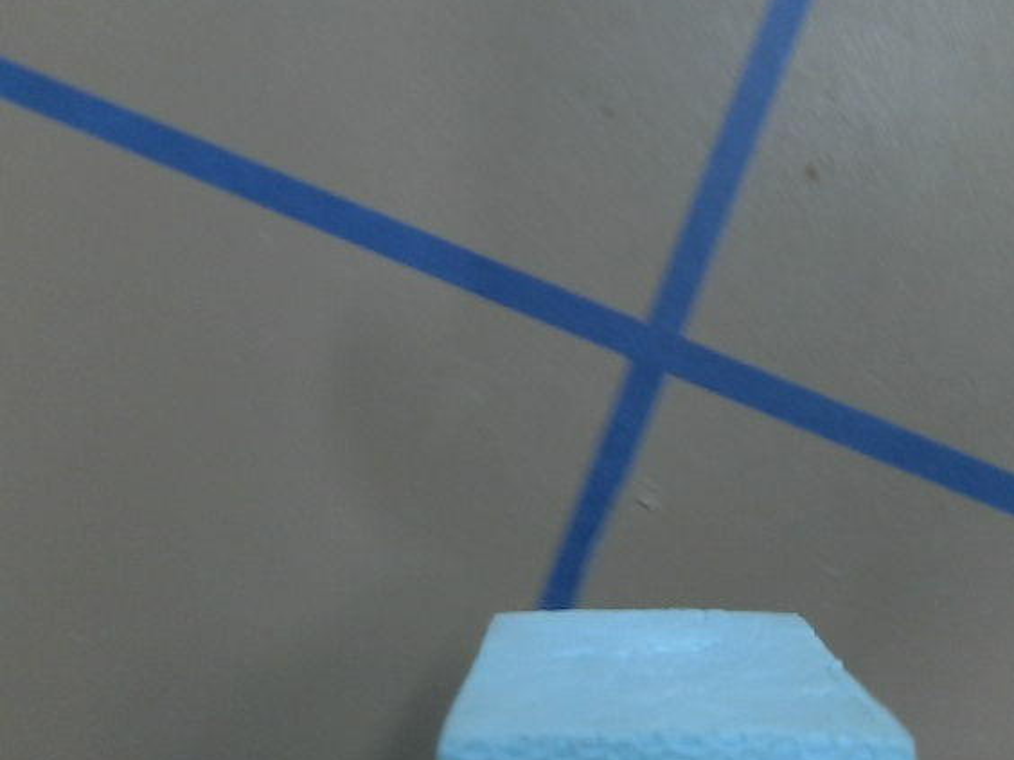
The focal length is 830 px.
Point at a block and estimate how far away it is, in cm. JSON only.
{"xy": [572, 694], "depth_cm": 10.3}
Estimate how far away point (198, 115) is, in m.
0.219
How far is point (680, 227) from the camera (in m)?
0.216
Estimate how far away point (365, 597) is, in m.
0.215
